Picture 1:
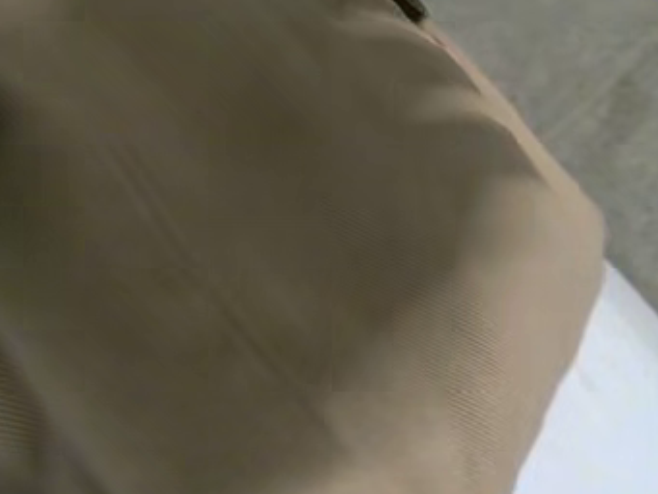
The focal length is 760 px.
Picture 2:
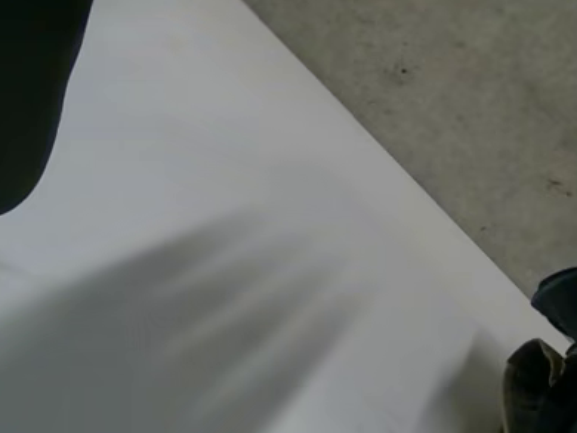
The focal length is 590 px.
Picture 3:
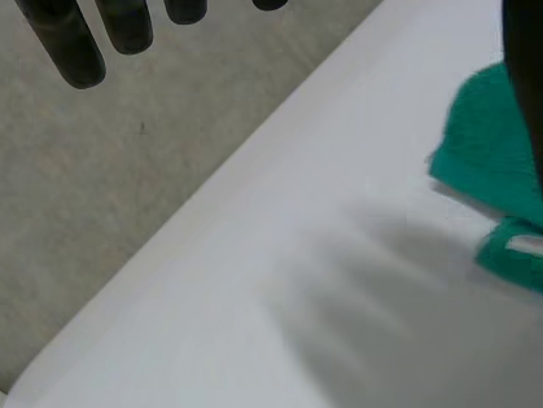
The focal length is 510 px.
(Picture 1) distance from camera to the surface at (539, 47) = 0.70 m
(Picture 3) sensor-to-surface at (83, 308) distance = 0.65 m
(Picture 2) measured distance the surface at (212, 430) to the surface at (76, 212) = 0.11 m
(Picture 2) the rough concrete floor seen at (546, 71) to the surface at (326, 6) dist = 0.25 m
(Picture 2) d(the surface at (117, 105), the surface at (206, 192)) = 0.07 m
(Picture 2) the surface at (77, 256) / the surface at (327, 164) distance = 0.28 m
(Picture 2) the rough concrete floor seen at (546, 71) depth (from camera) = 0.57 m
